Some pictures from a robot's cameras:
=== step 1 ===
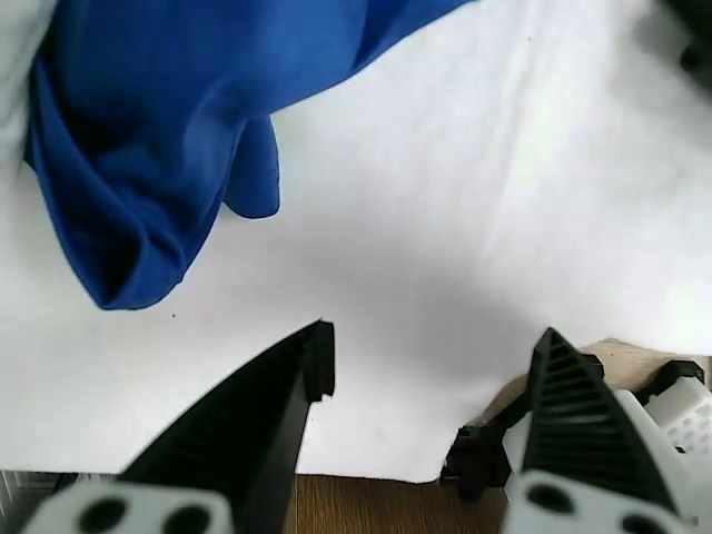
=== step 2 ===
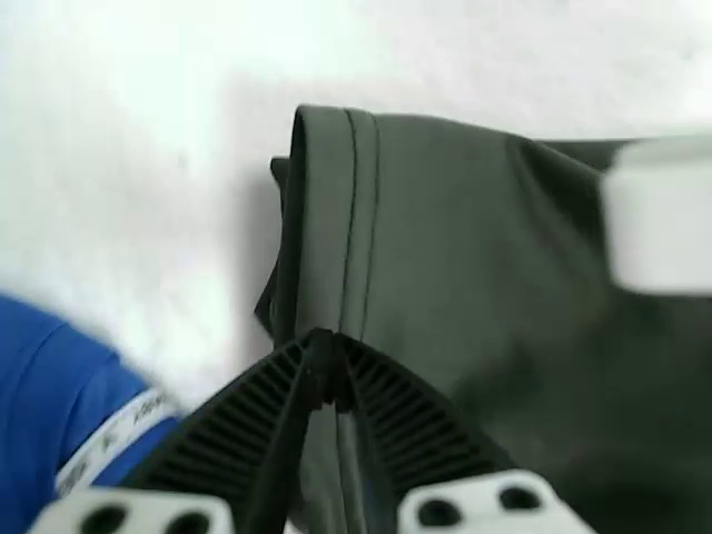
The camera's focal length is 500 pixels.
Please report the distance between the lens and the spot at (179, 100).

15.9cm

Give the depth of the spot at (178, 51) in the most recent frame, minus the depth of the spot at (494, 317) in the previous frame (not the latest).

-5.9cm

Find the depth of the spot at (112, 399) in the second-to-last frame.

21.6cm

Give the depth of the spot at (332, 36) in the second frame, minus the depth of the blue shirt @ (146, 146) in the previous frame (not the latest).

4.4cm

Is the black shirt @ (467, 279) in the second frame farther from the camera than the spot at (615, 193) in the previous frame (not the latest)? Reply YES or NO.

NO

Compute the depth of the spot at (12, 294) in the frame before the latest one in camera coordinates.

18.7cm

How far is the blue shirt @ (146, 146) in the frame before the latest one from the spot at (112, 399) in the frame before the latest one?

14.6cm

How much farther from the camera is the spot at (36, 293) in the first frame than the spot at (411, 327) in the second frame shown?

2.5cm

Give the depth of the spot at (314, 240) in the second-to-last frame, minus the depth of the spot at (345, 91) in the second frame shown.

3.2cm

